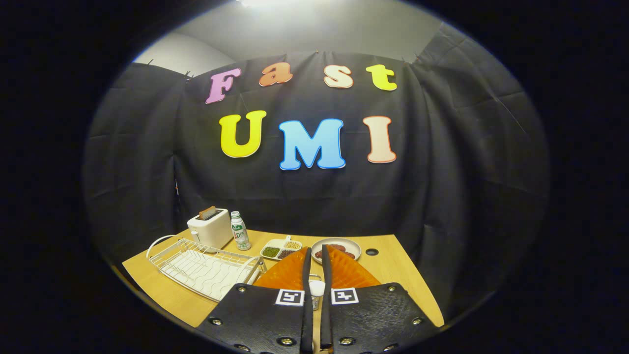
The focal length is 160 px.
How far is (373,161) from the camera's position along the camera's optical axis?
77.2cm

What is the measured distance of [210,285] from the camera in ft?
0.988

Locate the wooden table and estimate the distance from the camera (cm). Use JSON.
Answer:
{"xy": [393, 266], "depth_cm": 44.5}

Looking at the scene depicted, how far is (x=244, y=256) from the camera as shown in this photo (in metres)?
0.431

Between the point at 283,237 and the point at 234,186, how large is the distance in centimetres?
43.2

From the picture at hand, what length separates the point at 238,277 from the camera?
38.3 cm

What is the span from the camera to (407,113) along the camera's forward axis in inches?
27.71

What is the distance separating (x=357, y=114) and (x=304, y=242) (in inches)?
29.56

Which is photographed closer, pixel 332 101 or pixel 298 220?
pixel 332 101

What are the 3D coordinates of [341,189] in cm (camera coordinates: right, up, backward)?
(11.6, -3.2, -80.7)

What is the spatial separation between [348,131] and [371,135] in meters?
0.121

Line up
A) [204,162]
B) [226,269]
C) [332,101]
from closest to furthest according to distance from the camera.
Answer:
[226,269]
[332,101]
[204,162]

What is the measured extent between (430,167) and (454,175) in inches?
6.11

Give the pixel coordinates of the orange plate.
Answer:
[289,275]

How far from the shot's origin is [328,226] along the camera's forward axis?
84.3cm

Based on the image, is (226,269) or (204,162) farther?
(204,162)

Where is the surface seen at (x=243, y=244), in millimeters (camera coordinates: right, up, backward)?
(-302, -281, -553)

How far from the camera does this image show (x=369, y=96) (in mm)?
715

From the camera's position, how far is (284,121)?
0.755 m
